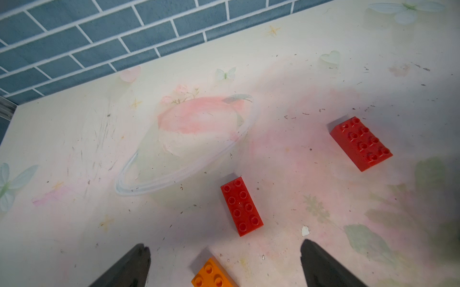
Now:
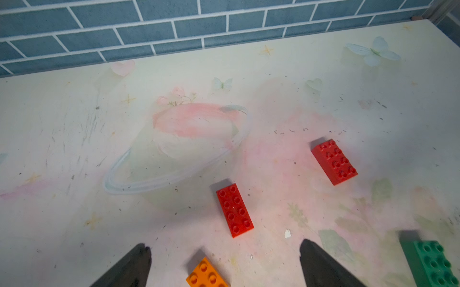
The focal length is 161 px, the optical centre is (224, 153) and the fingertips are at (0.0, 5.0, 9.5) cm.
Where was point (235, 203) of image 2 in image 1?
[240, 198]
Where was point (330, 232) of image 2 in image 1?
[359, 227]
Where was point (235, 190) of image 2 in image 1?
[240, 184]
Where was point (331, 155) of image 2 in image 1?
[355, 135]
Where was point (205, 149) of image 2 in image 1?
[209, 144]
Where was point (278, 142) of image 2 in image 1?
[289, 127]
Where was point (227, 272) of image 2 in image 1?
[236, 274]
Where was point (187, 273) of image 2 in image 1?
[193, 274]
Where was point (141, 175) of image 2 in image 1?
[148, 176]
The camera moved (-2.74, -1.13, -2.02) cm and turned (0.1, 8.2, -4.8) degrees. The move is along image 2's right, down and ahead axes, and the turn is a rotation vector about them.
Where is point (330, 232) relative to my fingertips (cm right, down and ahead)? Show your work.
In image 1: (359, 227)
Lens distortion: small, but non-square pixels can throw off triangulation
Depth by eye: about 22.8 cm
Right of the camera: about 15.0 cm
Down from the camera: about 10.4 cm
Offset = (right, down, depth) - fingertips = (15.0, 10.4, 22.8) - (0.0, 5.0, 9.5) = (15.0, 5.4, 13.3) cm
Between the fingers? no
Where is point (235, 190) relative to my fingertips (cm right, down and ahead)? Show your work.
In image 1: (240, 184)
Lens distortion: small
Corrected for the turn = (240, 184) rotated by (-0.1, -8.2, 4.8) degrees = (214, 184)
Disparity in x = 214 - 235 = -21 px
Pixels from centre = 214 - 224 = -10 px
Depth = (focal length * move right - pixels from centre * move ahead) / disparity = (161 * (-2.74) - (-10) * (-2.02)) / (-21) = (-441.14 - 20.2) / (-21) = -461.34 / (-21) = 22.0 cm
Right of the camera: about 1.5 cm
Down from the camera: about 4.7 cm
Offset = (right, down, depth) - fingertips = (1.5, 4.7, 22.0) - (0.0, 5.0, 9.5) = (1.5, -0.3, 12.5) cm
Between the fingers? no
